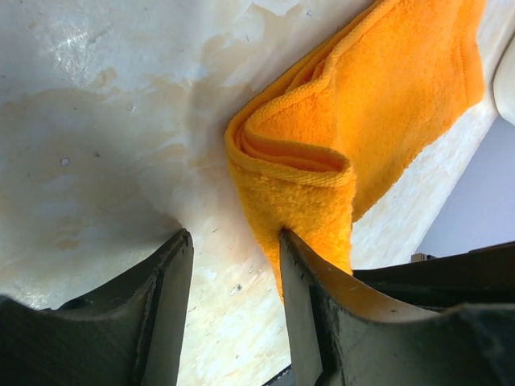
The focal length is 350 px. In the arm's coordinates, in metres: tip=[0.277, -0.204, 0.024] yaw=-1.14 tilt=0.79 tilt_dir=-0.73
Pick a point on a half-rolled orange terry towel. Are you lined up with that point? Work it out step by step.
Half-rolled orange terry towel: at (329, 134)
Going straight down, the gripper lands at: (210, 220)
Gap right in the picture: about 0.058 m
Gap up in the picture: about 0.031 m
Picture right, in the arm's axes = (cos(yaw), sin(yaw)) = (cos(-1.14), sin(-1.14)) = (0.418, -0.909)
Picture up, in the arm's axes = (-sin(yaw), cos(yaw)) = (0.909, 0.418)
Move = gap right * picture right + gap up * picture up = 0.058 * (0.418, -0.909) + 0.031 * (0.909, 0.418) = (0.052, -0.040) m
Goal = tip + move = (0.277, -0.204) + (0.052, -0.040) = (0.329, -0.244) m
Distance to move = sqrt(0.052^2 + (-0.040)^2) = 0.066 m
Lined up (within 0.02 m)? 0.066 >= 0.02, so no
